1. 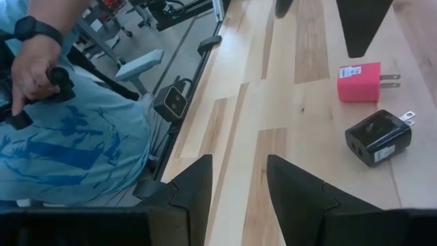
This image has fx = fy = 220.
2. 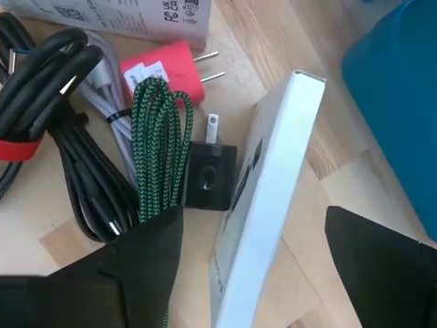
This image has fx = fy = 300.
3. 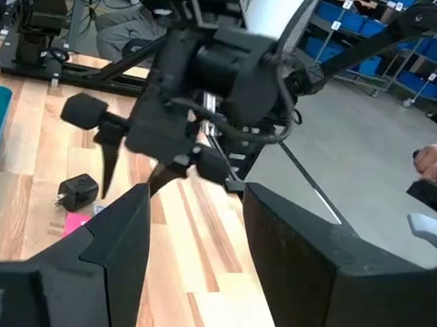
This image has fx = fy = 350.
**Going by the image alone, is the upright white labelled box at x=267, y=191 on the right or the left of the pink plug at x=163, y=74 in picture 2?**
Right.

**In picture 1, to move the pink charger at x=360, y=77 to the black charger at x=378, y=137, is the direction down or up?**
Down.

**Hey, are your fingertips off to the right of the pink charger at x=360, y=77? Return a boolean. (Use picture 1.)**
False

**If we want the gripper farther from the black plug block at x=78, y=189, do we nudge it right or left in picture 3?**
Right.

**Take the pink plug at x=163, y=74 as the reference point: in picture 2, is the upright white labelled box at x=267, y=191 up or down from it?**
Down.

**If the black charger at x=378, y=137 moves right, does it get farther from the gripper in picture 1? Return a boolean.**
True

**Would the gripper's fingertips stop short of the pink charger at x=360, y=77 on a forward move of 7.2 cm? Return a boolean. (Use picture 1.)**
True

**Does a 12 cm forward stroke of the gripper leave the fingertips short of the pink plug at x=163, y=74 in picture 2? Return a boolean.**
False

